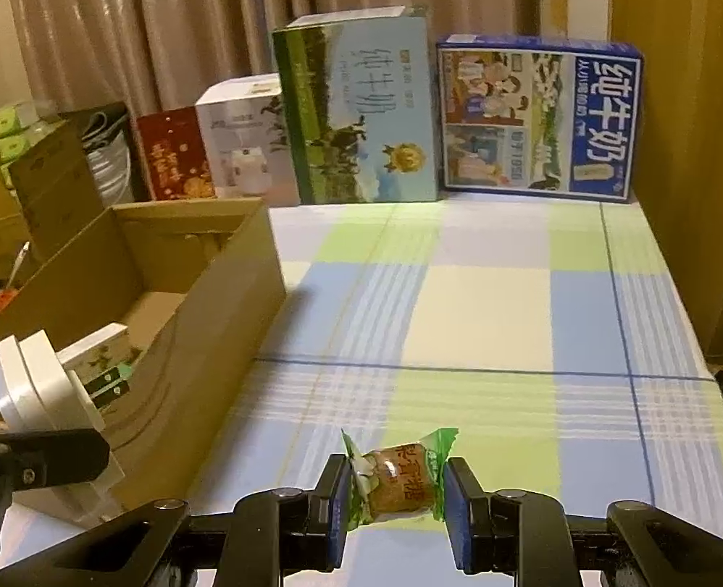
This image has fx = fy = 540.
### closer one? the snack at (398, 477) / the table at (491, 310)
The snack.

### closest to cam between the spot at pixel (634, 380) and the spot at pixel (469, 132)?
The spot at pixel (634, 380).

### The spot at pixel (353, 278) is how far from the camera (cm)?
65.3 cm.

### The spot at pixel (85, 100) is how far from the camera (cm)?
183.1 cm.

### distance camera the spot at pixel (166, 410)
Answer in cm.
39.7 cm.

